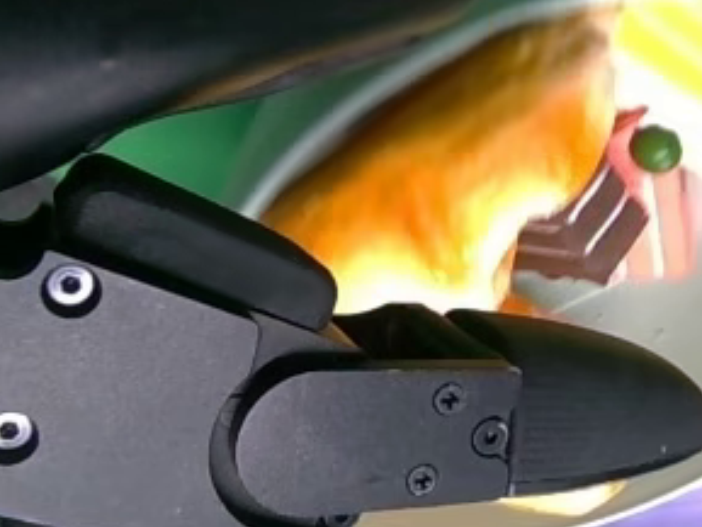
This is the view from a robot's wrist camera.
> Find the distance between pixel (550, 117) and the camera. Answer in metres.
~0.157 m
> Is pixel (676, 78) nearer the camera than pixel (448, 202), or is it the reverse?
Pixel (448, 202)
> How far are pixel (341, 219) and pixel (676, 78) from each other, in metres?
~0.099 m
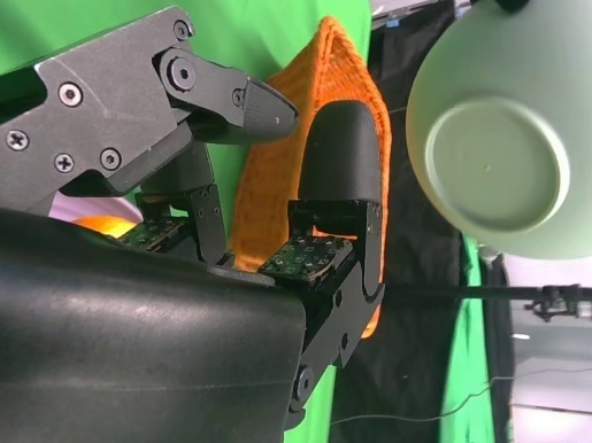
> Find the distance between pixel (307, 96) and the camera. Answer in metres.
~0.384 m
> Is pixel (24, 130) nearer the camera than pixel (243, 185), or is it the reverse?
Pixel (24, 130)
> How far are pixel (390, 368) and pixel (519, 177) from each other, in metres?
~0.676 m
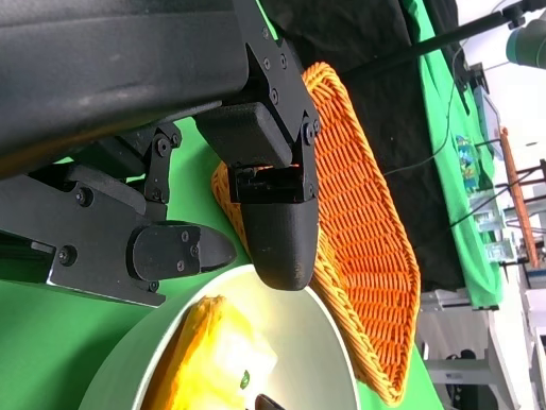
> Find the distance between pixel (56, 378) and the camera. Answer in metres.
~0.218 m
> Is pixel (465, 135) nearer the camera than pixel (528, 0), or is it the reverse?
Pixel (528, 0)
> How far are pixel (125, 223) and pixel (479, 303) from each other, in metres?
~1.078 m
